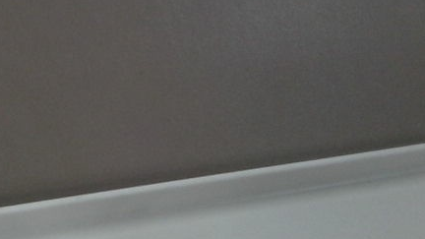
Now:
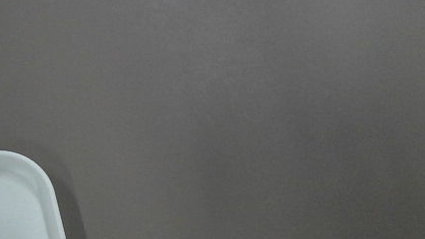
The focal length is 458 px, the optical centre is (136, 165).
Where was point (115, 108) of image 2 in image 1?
out of view
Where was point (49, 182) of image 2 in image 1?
out of view
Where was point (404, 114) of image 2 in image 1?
out of view
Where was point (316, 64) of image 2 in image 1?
out of view
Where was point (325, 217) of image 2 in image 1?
out of view
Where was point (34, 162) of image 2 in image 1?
out of view
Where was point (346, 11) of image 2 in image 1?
out of view
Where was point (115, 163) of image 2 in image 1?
out of view
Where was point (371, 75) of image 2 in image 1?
out of view
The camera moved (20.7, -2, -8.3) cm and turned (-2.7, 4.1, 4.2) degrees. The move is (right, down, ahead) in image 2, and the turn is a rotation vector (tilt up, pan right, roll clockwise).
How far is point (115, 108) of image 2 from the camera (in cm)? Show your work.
In image 1: out of view, so can't triangulate
Depth ≈ 31.1 cm
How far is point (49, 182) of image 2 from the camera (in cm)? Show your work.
In image 1: out of view, so can't triangulate
Depth ≈ 28.2 cm
